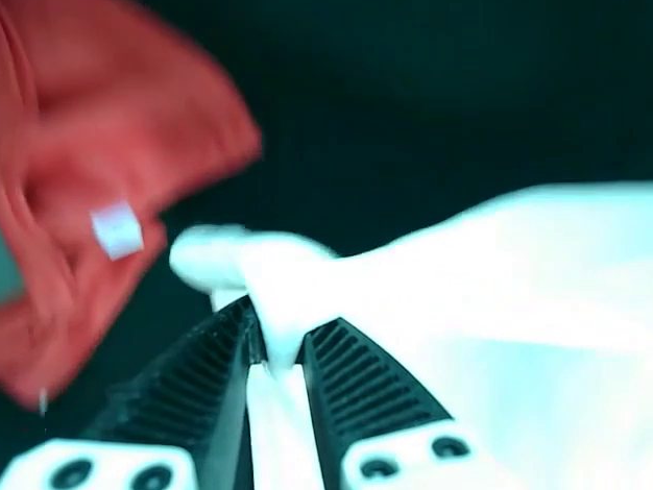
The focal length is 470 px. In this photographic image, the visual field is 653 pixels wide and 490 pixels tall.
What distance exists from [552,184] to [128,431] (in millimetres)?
222

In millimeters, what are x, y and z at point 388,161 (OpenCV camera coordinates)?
(32, -43, 241)

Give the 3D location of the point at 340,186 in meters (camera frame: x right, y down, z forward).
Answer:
(0.007, -0.031, 0.247)

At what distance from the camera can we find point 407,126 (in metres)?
0.235

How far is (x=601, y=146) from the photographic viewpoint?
0.227 m

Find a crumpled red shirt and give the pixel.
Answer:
(89,150)

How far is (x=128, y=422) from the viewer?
0.263ft

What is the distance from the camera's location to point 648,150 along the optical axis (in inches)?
8.82

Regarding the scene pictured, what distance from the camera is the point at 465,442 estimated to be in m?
0.076

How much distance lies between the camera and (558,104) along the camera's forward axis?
0.224 metres

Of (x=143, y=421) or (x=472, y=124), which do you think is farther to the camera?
(x=472, y=124)

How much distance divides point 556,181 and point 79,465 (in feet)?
0.761

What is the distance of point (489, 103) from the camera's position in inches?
8.95

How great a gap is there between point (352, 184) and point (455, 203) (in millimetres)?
54

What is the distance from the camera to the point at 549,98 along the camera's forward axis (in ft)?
0.734

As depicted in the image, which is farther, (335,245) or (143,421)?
(335,245)

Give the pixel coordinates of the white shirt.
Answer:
[496, 275]
